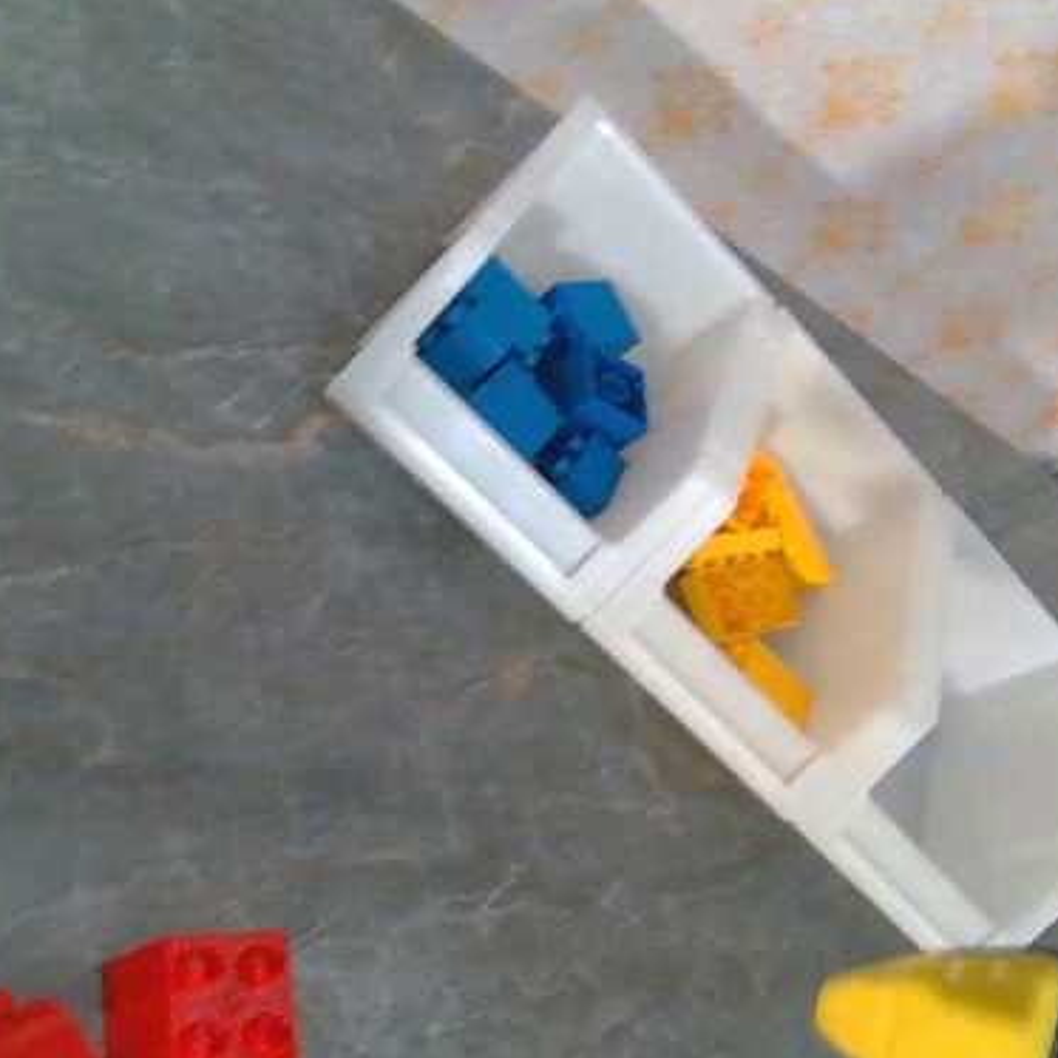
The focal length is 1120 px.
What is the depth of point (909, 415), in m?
0.741
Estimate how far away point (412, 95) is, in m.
0.513
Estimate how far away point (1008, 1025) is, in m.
0.274
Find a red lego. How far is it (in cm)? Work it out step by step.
Location: (199, 1008)
Opposite edges: (106, 1018), (290, 1002)
Size in pixels = sqrt((290 - 106)^2 + (1018 - 1002)^2) = 185 px
Actual size: about 4.5 cm
Distance = focal length * actual size / size in pixels = 1120 * 4.5 / 185 = 27.2 cm
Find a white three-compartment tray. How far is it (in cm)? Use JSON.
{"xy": [937, 772], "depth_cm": 55.9}
